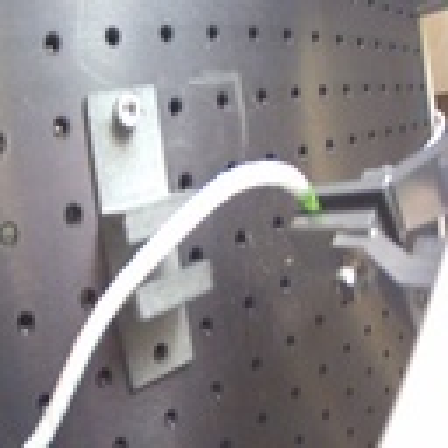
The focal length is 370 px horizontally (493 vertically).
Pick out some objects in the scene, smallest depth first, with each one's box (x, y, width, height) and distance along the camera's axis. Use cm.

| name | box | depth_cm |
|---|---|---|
| silver screw | [116, 91, 24, 39] | 13.4 |
| metal bracket | [88, 88, 126, 300] | 13.7 |
| black perforated metal board | [0, 0, 427, 448] | 21.6 |

